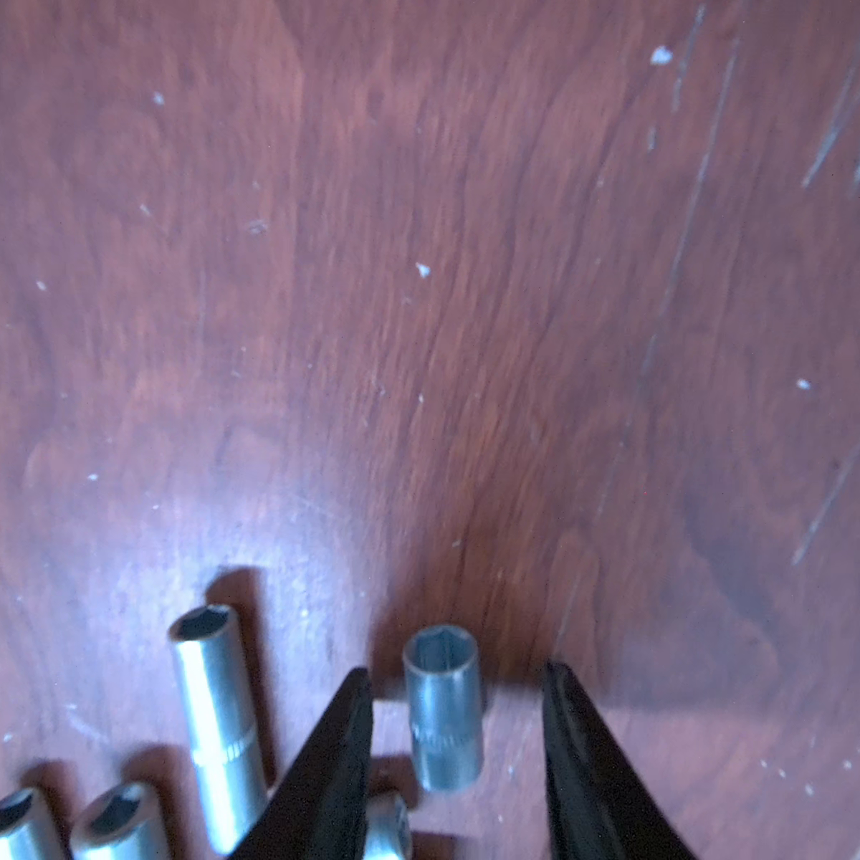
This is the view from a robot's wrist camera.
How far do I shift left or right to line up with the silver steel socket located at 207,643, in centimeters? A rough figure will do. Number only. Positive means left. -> +5
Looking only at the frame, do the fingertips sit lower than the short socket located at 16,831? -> no
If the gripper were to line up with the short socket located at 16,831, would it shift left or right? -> left
